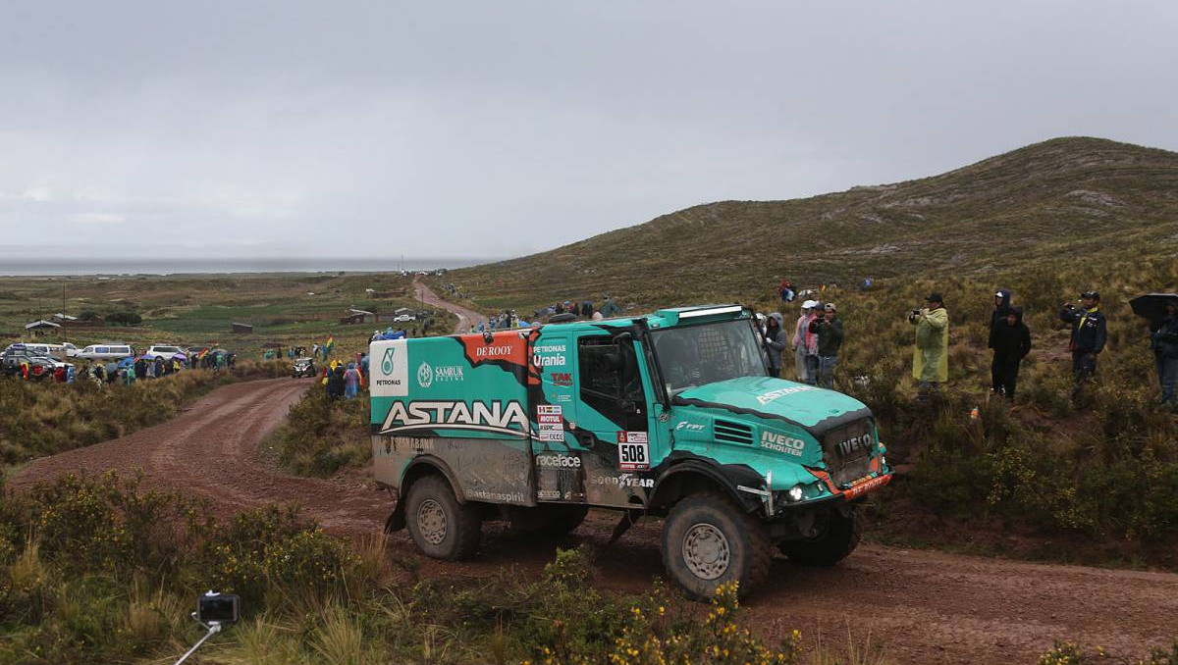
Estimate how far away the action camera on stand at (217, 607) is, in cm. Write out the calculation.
Edge pixels: (196, 607), (240, 607)
Actual span ≈ 33.0 cm
Span in the image = 240 - 196 = 44 px
Focal length ≈ 770 px
Depth = focal length * actual span / span in the image = 770 * 33.0 / 44 = 577.5 cm
